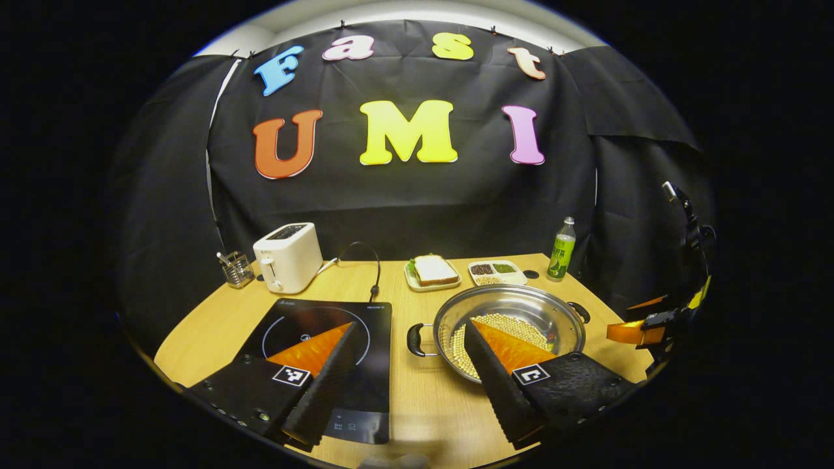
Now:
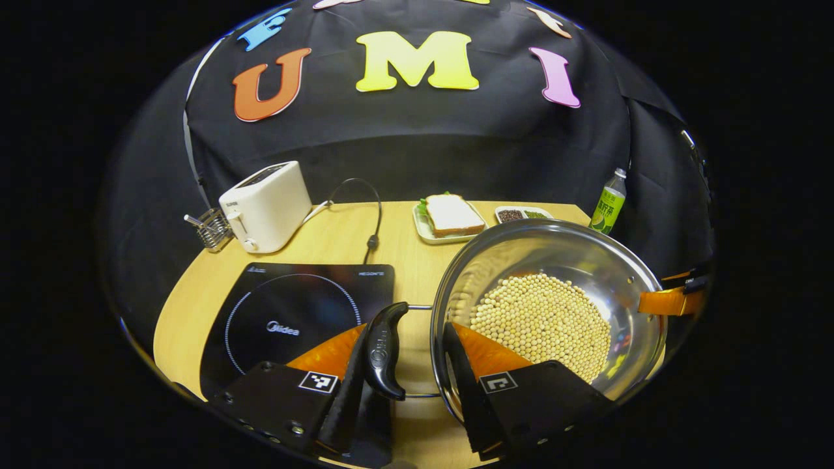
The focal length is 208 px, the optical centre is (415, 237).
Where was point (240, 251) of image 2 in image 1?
[263, 290]
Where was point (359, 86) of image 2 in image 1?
[362, 159]
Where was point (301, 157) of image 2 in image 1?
[314, 219]
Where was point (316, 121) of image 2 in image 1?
[327, 189]
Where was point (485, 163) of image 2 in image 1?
[463, 226]
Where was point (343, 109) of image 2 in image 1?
[349, 178]
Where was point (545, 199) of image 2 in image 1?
[512, 252]
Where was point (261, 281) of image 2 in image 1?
[292, 310]
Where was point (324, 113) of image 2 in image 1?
[335, 183]
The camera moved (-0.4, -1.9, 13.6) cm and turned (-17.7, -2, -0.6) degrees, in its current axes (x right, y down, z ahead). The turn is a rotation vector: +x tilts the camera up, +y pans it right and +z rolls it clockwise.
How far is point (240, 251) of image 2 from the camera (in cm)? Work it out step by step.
Match in image 1: (263, 290)
Lens distortion: too large to triangulate
Depth by eye ≈ 36.1 cm
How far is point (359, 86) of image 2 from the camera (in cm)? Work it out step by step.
Match in image 1: (362, 159)
Lens distortion: too large to triangulate
Depth by eye ≈ 39.1 cm
